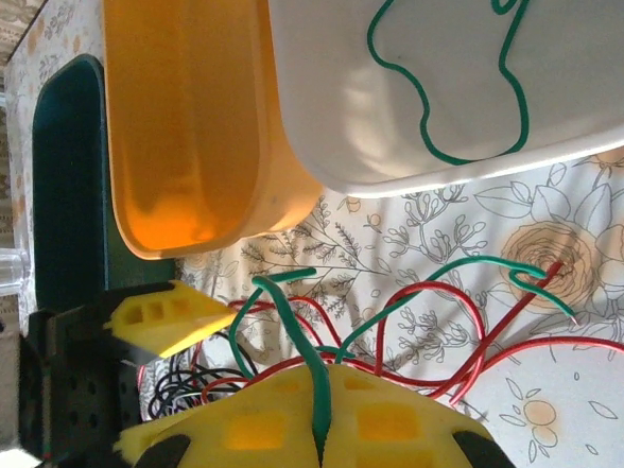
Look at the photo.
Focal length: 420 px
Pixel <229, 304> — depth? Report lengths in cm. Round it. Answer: 31cm
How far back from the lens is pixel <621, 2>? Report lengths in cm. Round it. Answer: 16cm
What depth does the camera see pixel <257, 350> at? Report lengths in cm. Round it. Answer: 30cm
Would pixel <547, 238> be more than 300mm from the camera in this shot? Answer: No
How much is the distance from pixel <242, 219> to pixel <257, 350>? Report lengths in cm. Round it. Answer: 13cm
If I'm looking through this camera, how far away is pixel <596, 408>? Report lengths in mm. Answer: 167mm
